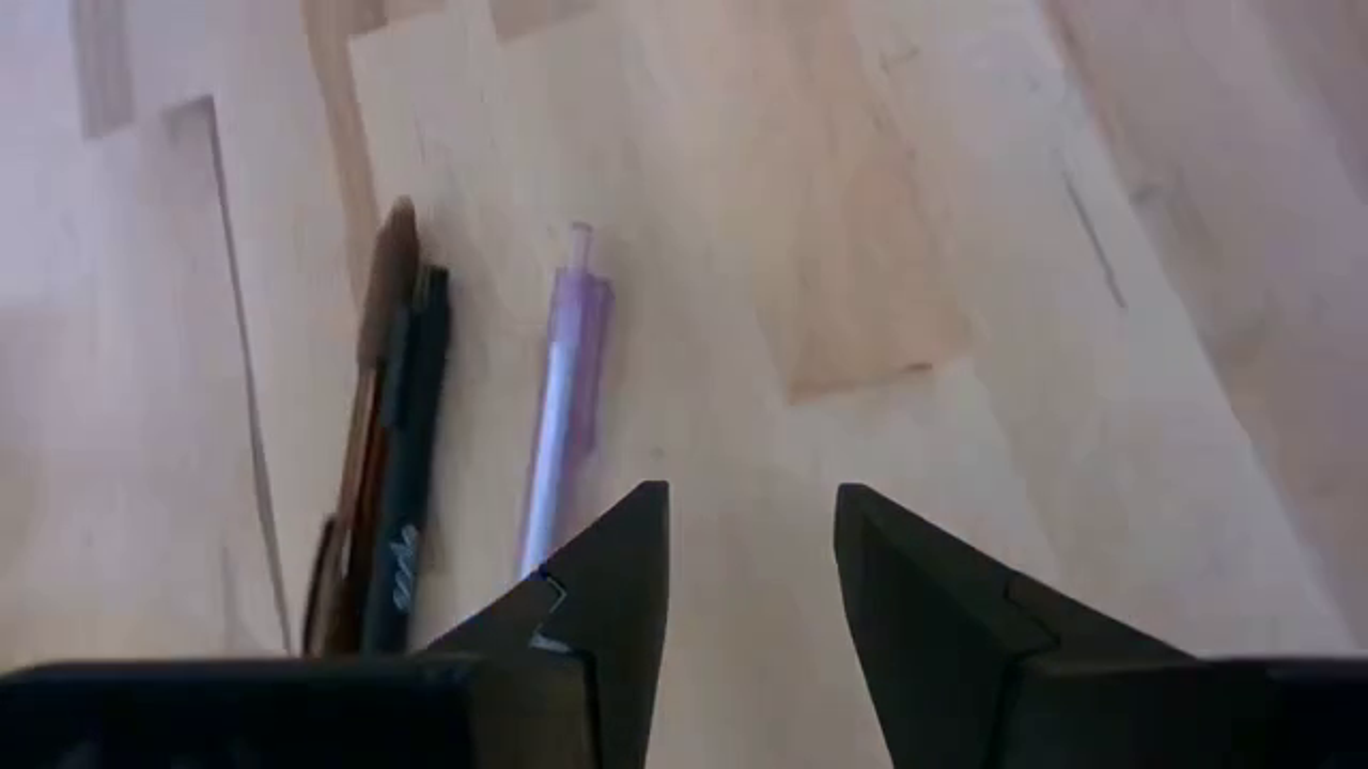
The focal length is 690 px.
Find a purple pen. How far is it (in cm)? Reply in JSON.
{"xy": [561, 417], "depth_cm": 16.6}
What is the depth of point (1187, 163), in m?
0.160
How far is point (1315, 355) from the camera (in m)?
0.147
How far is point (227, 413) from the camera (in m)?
0.182
